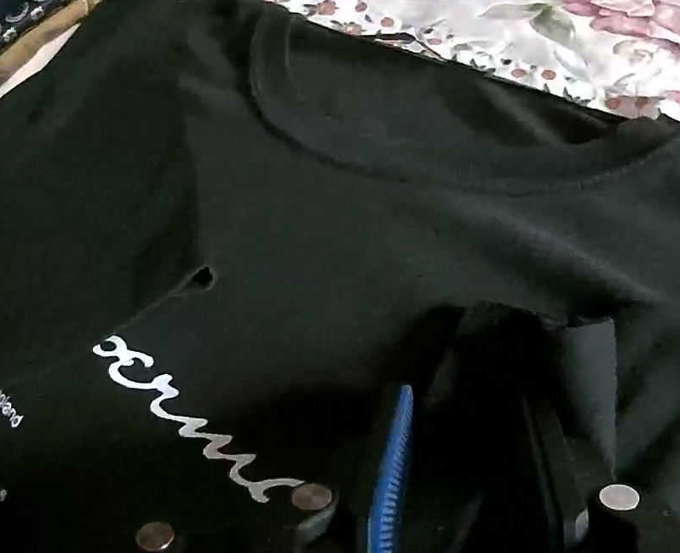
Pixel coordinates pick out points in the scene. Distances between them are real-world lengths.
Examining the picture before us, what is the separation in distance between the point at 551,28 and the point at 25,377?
711mm

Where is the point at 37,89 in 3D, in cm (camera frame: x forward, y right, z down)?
(20.2, -14.0, -8.0)

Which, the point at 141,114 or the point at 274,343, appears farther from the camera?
the point at 141,114

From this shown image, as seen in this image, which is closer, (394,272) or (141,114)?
(394,272)

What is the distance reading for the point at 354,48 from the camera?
193 millimetres

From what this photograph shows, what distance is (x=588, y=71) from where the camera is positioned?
0.556 metres

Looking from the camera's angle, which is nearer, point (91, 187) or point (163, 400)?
point (163, 400)

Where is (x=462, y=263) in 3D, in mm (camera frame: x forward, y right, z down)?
(145, 34, -4)

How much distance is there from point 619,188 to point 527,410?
0.292 feet

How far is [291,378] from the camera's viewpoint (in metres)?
0.134

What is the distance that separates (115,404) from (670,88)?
654 millimetres

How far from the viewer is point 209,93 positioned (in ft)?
0.644

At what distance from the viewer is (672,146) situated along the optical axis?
0.145 meters

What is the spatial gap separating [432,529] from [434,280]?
66 mm

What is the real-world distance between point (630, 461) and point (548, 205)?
79 millimetres

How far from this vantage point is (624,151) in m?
0.149

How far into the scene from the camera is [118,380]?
139 mm

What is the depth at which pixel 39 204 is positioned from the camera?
0.174 metres

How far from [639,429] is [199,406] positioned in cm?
10.9

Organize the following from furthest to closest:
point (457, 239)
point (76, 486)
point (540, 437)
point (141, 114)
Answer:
point (141, 114) → point (457, 239) → point (76, 486) → point (540, 437)

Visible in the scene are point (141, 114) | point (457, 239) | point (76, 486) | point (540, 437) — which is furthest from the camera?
point (141, 114)

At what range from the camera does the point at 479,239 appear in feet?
0.480

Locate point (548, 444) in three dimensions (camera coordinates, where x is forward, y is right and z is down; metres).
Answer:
(0.086, 0.036, 0.030)
